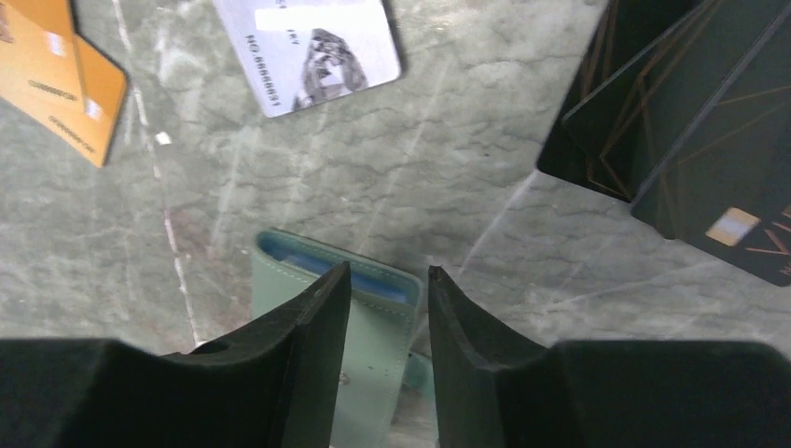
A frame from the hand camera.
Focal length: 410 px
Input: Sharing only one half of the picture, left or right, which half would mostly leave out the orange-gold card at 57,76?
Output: Right.
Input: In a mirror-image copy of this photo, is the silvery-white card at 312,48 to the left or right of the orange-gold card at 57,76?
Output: Left.
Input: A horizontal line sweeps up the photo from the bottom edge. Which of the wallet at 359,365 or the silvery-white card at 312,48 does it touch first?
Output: The wallet.
